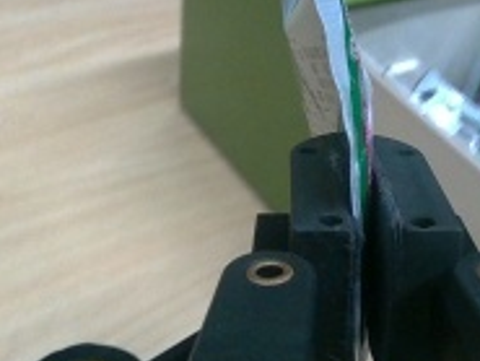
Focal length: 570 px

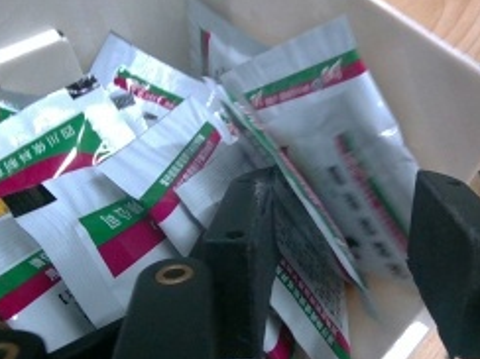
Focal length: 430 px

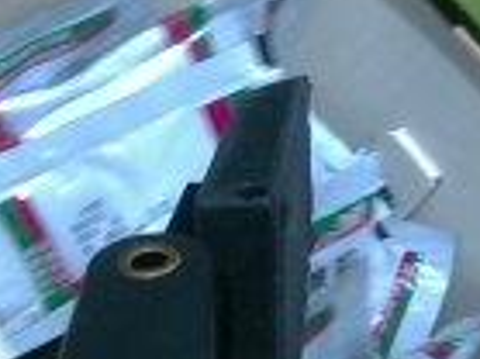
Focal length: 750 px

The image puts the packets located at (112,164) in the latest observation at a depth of 18.0 centimeters.
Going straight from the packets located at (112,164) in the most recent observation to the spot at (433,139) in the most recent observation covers 11.7 centimeters.
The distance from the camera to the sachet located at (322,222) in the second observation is 11.0 centimeters.
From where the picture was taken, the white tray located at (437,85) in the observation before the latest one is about 10.8 centimeters away.
